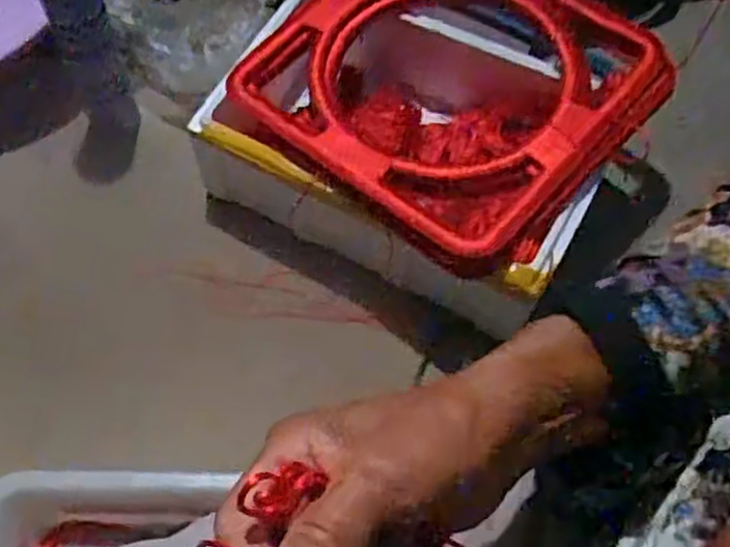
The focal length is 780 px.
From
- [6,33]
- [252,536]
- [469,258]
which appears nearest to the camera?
[252,536]

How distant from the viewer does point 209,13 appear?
3.241 ft

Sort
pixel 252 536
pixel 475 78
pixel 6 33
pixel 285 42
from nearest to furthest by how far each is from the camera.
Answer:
pixel 252 536 < pixel 285 42 < pixel 475 78 < pixel 6 33

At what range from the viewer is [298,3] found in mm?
862

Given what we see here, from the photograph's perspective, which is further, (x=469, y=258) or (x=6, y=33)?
(x=6, y=33)

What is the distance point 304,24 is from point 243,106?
124 mm

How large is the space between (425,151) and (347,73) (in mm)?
133

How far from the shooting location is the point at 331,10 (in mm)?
850

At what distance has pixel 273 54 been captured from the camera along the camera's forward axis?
0.82 metres

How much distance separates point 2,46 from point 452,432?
1.00 meters

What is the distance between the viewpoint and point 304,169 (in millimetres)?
768

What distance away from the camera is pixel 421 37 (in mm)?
883

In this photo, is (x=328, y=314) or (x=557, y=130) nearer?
(x=557, y=130)

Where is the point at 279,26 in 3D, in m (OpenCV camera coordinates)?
(-0.096, -0.273, 0.844)

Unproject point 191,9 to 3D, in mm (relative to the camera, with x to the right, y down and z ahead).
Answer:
(-228, -346, 986)

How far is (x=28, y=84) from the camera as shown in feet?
2.93

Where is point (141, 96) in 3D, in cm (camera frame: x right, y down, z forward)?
(-29.0, -22.9, 97.1)

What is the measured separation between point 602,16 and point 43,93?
0.65 m

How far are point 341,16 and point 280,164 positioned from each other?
19.3 cm

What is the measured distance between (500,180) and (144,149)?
1.453 feet

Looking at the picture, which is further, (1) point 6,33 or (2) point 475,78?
(1) point 6,33

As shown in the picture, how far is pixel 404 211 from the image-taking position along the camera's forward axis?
28.85 inches

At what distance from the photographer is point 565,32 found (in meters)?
0.85
